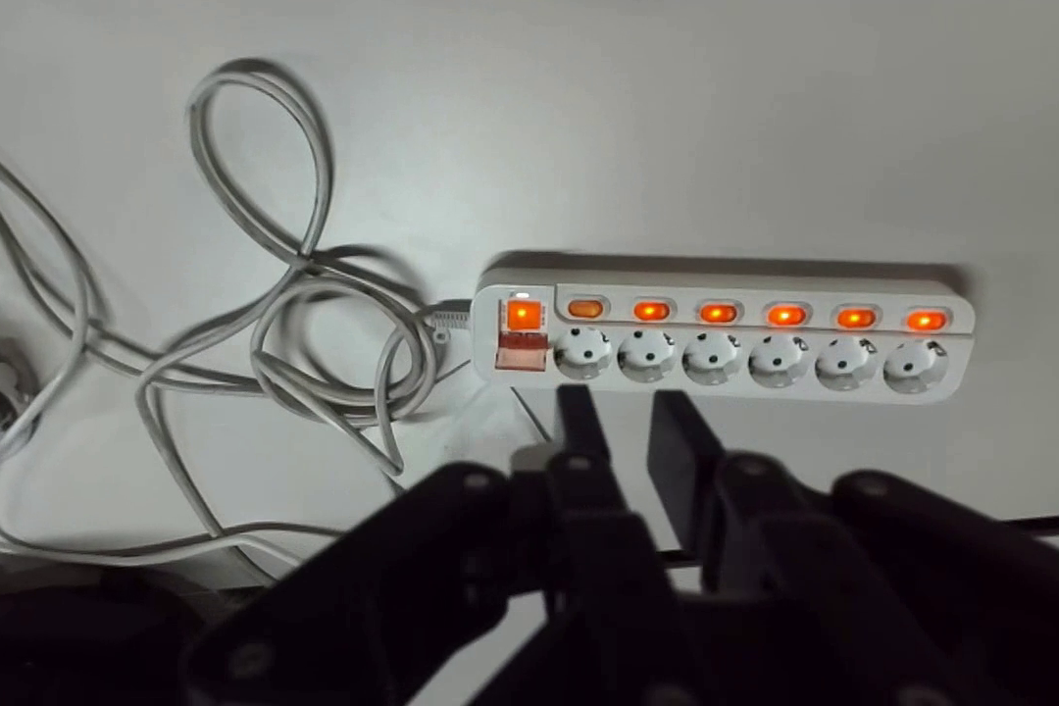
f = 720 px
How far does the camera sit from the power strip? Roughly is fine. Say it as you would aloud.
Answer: Forty-six centimetres.
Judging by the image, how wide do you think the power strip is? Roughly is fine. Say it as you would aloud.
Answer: Eight centimetres.
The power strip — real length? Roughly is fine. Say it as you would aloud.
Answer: Thirty-one centimetres.
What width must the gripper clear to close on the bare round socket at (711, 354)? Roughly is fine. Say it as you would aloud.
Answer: Four centimetres.
